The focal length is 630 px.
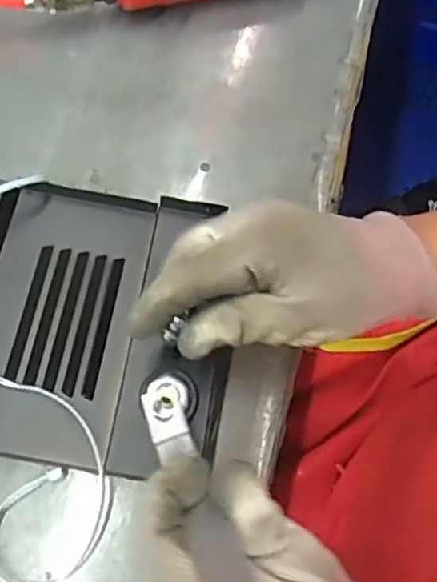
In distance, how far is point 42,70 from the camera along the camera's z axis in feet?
1.42

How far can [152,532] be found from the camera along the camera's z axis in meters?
0.25

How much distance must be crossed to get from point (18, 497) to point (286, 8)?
0.37 metres

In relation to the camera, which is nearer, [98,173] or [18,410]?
[18,410]

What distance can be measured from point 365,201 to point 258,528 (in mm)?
1076

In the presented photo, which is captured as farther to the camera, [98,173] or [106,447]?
[98,173]

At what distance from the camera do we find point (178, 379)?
13.96 inches

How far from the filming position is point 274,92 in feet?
1.41

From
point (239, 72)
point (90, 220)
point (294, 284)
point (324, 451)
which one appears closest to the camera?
point (294, 284)

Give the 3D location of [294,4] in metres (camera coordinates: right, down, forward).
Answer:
(0.060, -0.224, 0.460)

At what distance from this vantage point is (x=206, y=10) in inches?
17.47

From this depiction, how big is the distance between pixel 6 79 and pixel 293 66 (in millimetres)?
210

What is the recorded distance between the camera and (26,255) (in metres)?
0.38

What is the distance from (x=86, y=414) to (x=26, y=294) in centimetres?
7.8

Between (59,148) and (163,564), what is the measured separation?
26.9 centimetres

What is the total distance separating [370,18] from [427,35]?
2.372 feet

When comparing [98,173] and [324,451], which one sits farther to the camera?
[324,451]

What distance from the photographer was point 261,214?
0.29 meters

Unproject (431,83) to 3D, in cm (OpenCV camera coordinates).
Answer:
(40.3, -39.1, 114.2)

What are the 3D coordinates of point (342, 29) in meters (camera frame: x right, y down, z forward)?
(0.093, -0.195, 0.443)

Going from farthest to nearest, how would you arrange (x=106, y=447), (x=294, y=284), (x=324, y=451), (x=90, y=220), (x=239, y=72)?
1. (x=324, y=451)
2. (x=239, y=72)
3. (x=90, y=220)
4. (x=106, y=447)
5. (x=294, y=284)

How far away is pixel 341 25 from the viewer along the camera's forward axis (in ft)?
1.46

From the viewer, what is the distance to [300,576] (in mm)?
260
